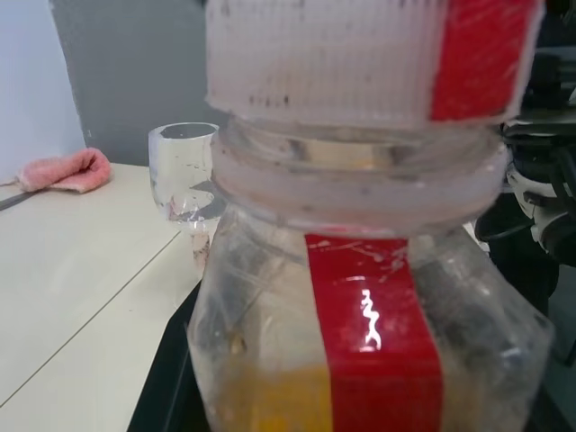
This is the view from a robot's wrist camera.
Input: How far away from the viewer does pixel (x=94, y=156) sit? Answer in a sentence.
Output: I'd say 65.5 centimetres.
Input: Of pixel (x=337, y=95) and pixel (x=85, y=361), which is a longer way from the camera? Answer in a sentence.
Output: I think pixel (x=85, y=361).
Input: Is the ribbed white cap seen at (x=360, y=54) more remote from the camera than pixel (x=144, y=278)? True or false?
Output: False
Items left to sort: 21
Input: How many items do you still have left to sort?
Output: I have 21 items left to sort.
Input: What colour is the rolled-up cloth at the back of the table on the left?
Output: Pink
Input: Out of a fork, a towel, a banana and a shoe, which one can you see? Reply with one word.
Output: Towel
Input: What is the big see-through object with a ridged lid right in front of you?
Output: A plastic jar
